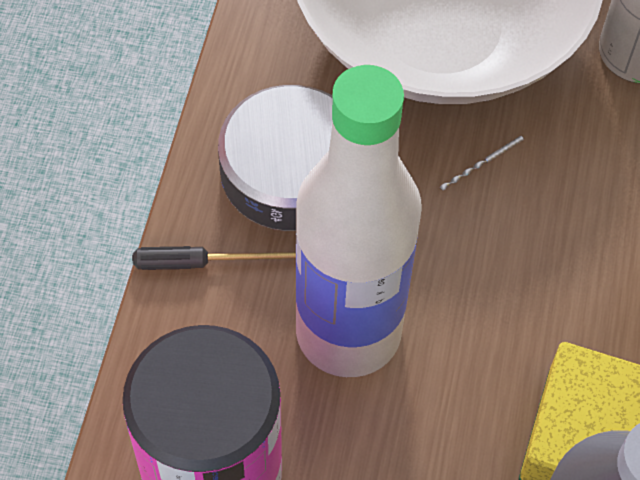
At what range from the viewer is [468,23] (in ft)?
2.935

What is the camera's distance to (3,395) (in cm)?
178.2

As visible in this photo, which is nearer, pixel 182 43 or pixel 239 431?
pixel 239 431

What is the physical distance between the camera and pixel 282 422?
76.5 cm

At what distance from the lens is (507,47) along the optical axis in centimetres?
88.4

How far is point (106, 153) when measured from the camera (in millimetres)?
1961

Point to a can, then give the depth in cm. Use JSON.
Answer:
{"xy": [273, 151], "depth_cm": 80.9}

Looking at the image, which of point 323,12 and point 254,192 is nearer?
point 254,192

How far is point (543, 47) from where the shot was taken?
86.6 cm

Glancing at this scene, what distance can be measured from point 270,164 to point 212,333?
0.163 m

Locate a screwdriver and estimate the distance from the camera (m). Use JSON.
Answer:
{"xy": [190, 257], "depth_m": 0.800}

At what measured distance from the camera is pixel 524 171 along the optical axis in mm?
846

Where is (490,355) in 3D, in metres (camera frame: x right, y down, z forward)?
(0.096, 0.065, 0.787)

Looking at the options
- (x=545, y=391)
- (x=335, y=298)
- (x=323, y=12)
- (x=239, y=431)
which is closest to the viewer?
(x=239, y=431)

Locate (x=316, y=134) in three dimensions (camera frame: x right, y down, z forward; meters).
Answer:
(-0.002, -0.061, 0.815)

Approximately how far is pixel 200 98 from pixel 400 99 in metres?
0.299

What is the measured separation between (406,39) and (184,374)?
0.320m

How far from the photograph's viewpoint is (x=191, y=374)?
659 mm

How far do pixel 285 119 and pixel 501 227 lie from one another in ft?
0.466
